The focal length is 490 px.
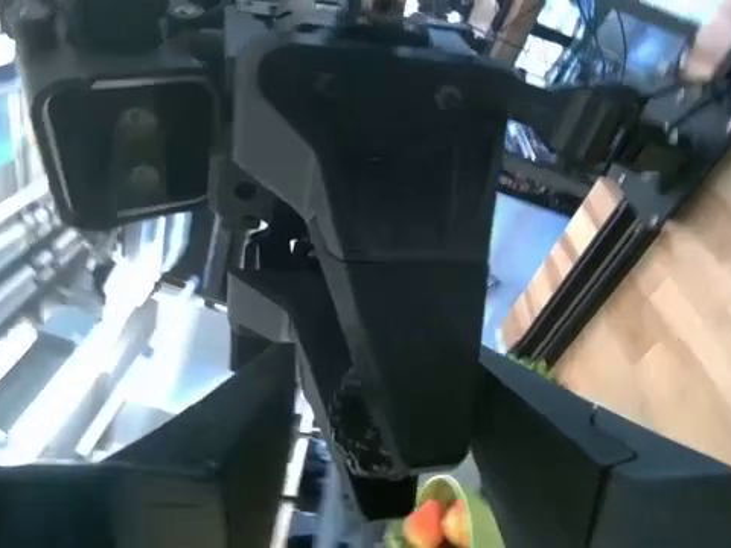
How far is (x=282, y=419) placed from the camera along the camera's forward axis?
8.5 centimetres

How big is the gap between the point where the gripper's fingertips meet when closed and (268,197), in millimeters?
66

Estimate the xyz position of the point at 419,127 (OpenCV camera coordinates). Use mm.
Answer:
(11, -29, 100)

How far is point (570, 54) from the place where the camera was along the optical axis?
8.826 ft

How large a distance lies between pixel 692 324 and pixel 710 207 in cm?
12.2

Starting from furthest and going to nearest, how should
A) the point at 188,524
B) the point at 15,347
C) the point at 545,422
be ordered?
the point at 15,347
the point at 545,422
the point at 188,524

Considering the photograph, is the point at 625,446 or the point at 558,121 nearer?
the point at 625,446

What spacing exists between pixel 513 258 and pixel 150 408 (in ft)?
11.612

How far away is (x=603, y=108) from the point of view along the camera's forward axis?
48.8 cm

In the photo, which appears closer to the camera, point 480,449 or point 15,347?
point 480,449

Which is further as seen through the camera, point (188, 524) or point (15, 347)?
point (15, 347)

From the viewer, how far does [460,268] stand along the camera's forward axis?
91mm

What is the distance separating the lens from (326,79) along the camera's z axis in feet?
0.308

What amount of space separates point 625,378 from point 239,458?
0.564 metres

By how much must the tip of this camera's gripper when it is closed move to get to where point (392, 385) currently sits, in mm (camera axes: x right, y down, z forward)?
(0, -2, -29)

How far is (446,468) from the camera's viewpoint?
0.079 m

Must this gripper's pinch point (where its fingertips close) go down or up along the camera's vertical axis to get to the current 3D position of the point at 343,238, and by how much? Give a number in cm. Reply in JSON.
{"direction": "up", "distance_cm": 2.6}

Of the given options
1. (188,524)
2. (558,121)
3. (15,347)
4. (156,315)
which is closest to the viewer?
(188,524)

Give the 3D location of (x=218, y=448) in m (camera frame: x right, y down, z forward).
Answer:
(-0.018, 0.021, 0.059)

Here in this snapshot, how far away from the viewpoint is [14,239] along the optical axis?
301.8cm

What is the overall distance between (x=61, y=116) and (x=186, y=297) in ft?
17.777

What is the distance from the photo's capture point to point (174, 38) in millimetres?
125

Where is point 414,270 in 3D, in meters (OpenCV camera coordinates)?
(0.009, -0.001, 0.089)

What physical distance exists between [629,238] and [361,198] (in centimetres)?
58.3

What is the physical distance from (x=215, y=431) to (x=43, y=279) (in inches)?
161.17

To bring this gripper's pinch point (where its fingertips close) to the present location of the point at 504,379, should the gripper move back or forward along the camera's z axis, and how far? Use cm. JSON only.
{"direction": "back", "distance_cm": 2.4}

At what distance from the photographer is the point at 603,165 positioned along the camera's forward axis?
0.526 meters
